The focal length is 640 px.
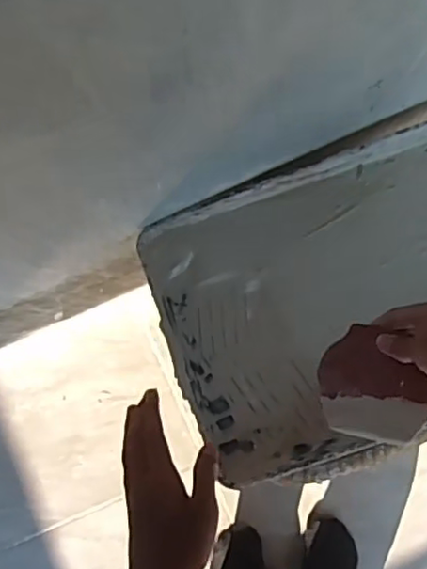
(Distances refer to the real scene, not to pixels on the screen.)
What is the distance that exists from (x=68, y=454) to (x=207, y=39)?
91.6 cm

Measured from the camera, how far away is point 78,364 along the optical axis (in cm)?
111.9

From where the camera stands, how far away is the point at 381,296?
64.1 cm

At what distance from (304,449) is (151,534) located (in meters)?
0.20

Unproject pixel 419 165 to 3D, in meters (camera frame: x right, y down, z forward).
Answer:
(0.209, -0.119, 0.658)

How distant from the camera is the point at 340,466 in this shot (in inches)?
25.89

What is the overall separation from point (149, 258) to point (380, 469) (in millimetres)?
626

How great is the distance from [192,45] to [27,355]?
85.4 cm

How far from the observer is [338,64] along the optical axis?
0.43 metres

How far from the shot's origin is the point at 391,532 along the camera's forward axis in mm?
1046

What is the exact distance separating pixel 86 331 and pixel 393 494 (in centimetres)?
59.3

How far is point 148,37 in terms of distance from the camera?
1.037 feet

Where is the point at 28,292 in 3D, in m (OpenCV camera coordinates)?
(-0.203, 0.012, 0.736)

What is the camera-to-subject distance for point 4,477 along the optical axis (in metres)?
1.12

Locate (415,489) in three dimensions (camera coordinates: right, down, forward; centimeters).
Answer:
(35.4, 36.0, 107.6)

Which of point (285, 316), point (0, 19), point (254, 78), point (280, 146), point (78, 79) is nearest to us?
point (0, 19)

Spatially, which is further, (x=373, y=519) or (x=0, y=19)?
(x=373, y=519)

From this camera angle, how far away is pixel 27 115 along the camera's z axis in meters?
0.35

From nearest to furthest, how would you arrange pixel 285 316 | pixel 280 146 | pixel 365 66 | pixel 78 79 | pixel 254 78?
1. pixel 78 79
2. pixel 254 78
3. pixel 365 66
4. pixel 280 146
5. pixel 285 316

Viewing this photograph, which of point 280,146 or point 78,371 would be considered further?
point 78,371

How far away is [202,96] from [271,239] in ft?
0.88

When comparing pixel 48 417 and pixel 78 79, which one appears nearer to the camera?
pixel 78 79

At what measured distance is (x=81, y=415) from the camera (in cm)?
111.9
